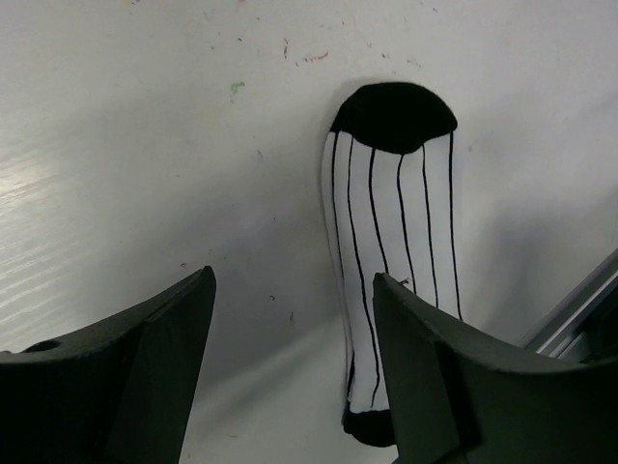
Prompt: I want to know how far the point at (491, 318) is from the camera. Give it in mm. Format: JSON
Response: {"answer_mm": 244}

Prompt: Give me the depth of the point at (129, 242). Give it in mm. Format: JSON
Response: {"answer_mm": 148}

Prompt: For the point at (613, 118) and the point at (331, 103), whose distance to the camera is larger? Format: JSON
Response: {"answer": "point at (613, 118)"}

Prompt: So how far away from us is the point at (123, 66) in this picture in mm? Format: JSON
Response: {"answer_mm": 143}

